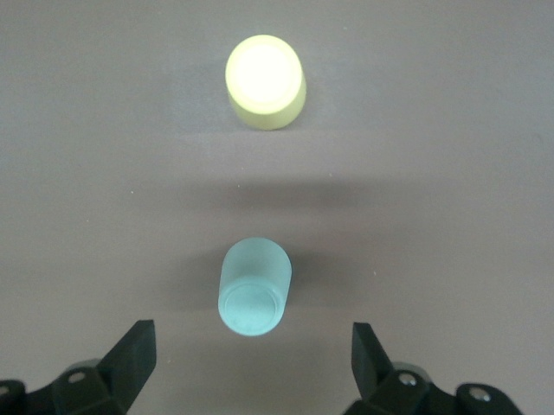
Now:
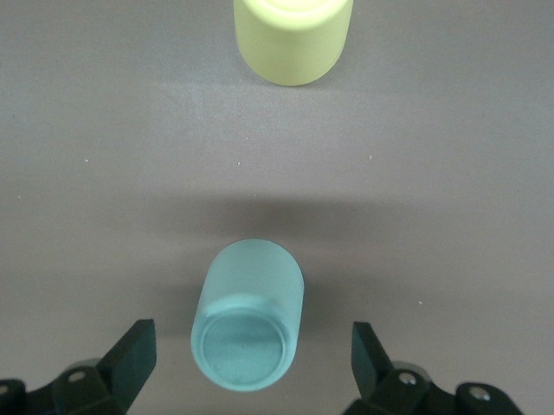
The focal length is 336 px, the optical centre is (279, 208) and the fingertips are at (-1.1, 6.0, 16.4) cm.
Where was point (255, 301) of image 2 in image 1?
[257, 280]
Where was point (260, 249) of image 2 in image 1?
[259, 245]
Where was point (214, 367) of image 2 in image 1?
[233, 321]
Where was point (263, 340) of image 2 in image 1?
[263, 303]
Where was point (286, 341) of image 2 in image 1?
[278, 302]
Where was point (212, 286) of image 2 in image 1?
[228, 271]
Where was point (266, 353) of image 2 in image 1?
[266, 310]
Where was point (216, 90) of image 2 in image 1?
[218, 136]
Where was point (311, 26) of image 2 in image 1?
[279, 110]
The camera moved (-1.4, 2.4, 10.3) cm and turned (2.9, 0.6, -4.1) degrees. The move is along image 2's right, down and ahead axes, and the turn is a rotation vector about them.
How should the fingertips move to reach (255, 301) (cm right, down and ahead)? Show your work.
Same point in image 1: (257, 280)
Lens distortion: small
Corrected for the turn = (257, 280) rotated by (-2.9, -0.6, 4.1) degrees = (247, 296)
Shift in x = 247 − 255 = -8 px, too small to triangulate
Estimated depth ≈ 17.4 cm
Right of the camera = (x − centre x) × depth ÷ focal length = (255 − 279) × 17.4 ÷ 336 = -1.2 cm
Down from the camera = (y − centre y) × depth ÷ focal length = (301 − 208) × 17.4 ÷ 336 = 4.8 cm
From the fingertips = (right, down, depth) − fingertips = (-1.2, 4.8, 17.4) − (-1.1, 6.0, 16.4) = (-0.1, -1.2, 1.0) cm
Between the fingers? maybe
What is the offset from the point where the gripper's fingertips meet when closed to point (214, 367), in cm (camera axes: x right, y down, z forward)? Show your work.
Same point in image 1: (233, 321)
Lens distortion: small
Corrected for the turn = (233, 321) rotated by (-2.9, -0.6, 4.1) degrees = (220, 337)
Shift in y = 337 − 367 = -30 px
Pixels from centre = 337 − 208 = 129 px
Depth = (focal length × move down − pixels from centre × move ahead) ÷ shift = (336 × 2.4 − 129 × 10.3) ÷ (-30) = (806.4 − 1328.7) ÷ (-30) = -522.3 ÷ (-30) = 17.4 cm
Right of the camera = (x − centre x) × depth ÷ focal length = (214 − 279) × 17.4 ÷ 336 = -3.4 cm
Down from the camera = (y − centre y) × depth ÷ focal length = (367 − 208) × 17.4 ÷ 336 = 8.2 cm
From the fingertips = (right, down, depth) − fingertips = (-3.4, 8.2, 17.4) − (-1.1, 6.0, 16.4) = (-2.3, 2.2, 1.0) cm
Between the fingers? no
